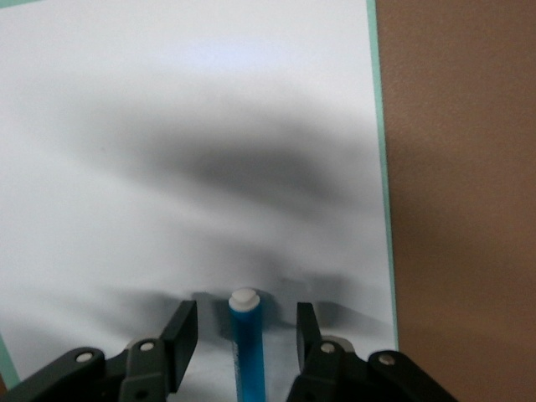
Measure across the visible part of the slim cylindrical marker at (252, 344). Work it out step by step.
Physical size ≈ 1.4 cm
Opposite edges: (236, 346), (263, 344)
Size in the image = √((263 - 236)² + (346 - 344)²) = 27 px
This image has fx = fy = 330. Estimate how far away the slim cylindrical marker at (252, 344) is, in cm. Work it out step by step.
Distance from the camera = focal length × physical size / size in the image = 330 × 1.4 / 27 = 17.1 cm
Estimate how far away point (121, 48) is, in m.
0.14
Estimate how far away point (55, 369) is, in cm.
9.9
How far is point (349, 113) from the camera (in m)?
0.14
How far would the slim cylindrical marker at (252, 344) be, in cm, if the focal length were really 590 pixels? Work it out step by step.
Distance from the camera = focal length × physical size / size in the image = 590 × 1.4 / 27 = 30.6 cm
